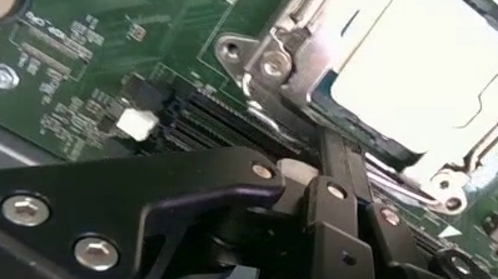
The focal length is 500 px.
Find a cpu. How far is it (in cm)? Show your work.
Pixel: (428, 55)
Edges: (378, 131), (470, 6)
Span in the image = sqrt((470 - 378)^2 + (131 - 6)^2) = 155 px
True span: about 4.4 cm
Distance = focal length * true span / span in the image = 500 * 4.4 / 155 = 14.2 cm
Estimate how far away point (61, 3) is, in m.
0.14
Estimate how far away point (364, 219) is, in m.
0.12
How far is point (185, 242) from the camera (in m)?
0.11
